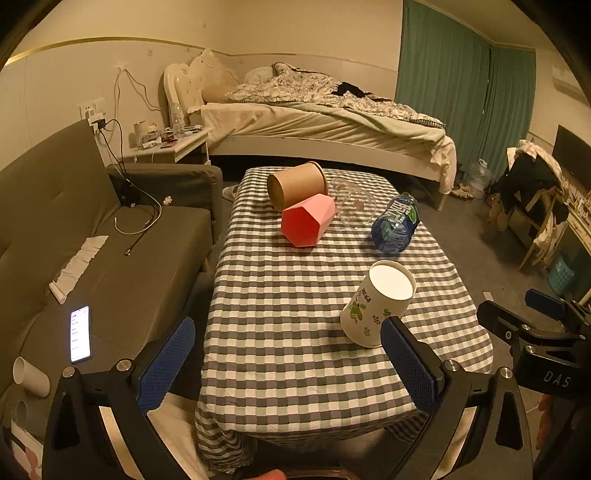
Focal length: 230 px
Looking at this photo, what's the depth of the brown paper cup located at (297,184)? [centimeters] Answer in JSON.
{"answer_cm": 37.7}

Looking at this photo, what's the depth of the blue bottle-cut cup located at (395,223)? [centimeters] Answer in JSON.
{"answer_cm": 31.0}

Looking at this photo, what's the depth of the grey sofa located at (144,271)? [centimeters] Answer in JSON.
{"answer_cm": 55.4}

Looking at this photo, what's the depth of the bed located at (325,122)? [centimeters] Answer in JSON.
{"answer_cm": 124.9}

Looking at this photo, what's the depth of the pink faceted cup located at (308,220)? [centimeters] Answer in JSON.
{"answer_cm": 31.6}

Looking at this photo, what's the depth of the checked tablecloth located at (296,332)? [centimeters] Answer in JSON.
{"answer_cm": 24.2}

